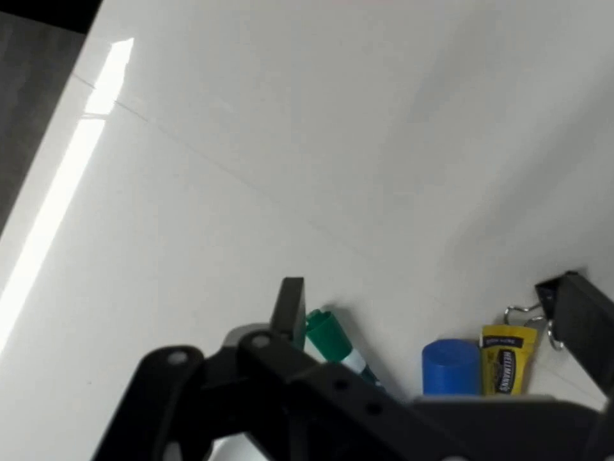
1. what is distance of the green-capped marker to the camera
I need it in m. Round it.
0.24
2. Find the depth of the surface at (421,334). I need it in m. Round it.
0.25
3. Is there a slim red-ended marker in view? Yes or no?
no
